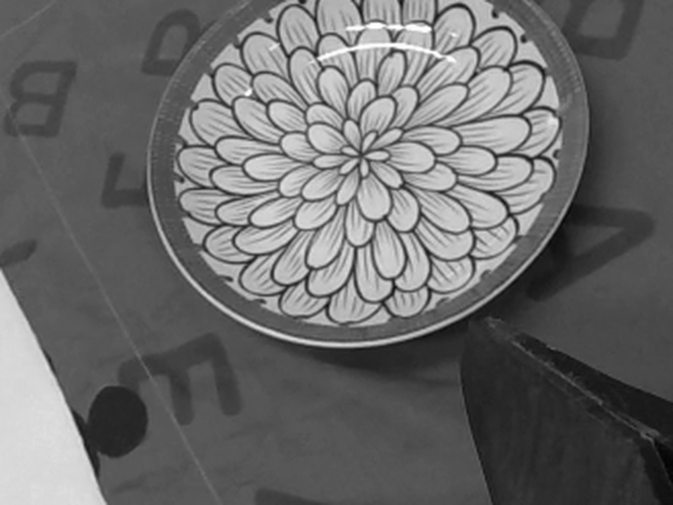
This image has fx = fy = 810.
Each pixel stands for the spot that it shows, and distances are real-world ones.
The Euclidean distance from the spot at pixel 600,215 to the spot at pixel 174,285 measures 0.203 metres.
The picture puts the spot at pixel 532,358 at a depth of 0.121 metres.
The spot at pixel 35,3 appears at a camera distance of 0.503 metres.
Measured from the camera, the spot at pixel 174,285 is 0.407 metres away.
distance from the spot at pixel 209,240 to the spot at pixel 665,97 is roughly 0.221 metres
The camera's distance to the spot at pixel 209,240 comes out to 0.393 metres.
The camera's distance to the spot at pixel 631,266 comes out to 0.364 metres.
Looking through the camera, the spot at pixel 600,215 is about 0.375 metres away.
